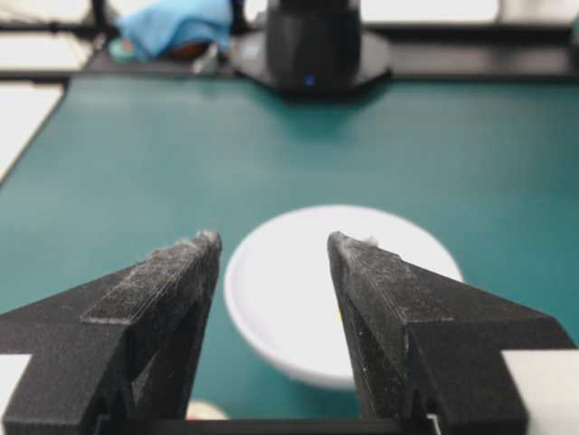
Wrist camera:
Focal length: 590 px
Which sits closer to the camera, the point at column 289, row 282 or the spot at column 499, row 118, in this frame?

The point at column 289, row 282

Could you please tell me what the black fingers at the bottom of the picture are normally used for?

They are normally used for gripping and picking up objects.

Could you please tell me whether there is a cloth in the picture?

Yes, there is.

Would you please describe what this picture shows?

Two black gripper fingers reach over a green surface towards a round white dish, with a blue cloth and a dark object with a round base in the background.

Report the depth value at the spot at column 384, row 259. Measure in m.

Approx. 0.128 metres

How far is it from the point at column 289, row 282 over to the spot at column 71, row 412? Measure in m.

Approx. 0.376 metres

